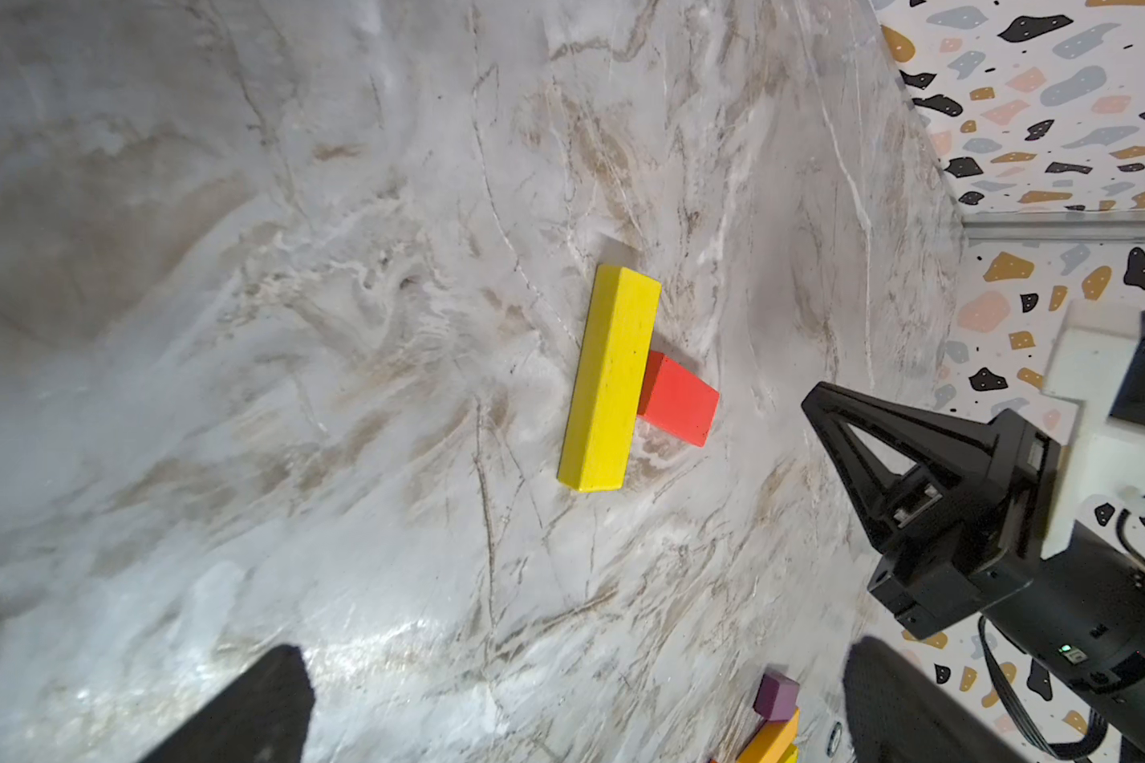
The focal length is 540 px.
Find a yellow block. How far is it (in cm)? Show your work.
Position in the image: (615, 341)
Edges: (588, 490), (630, 271)
Apparent span = sqrt((630 - 588)^2 + (490 - 271)^2) = 223 px
Actual span: about 8.8 cm
Distance from the camera = focal length * actual span / apparent span = 540 * 8.8 / 223 = 21.3 cm
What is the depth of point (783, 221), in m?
0.35
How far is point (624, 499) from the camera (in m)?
0.27
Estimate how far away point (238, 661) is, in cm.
15.3
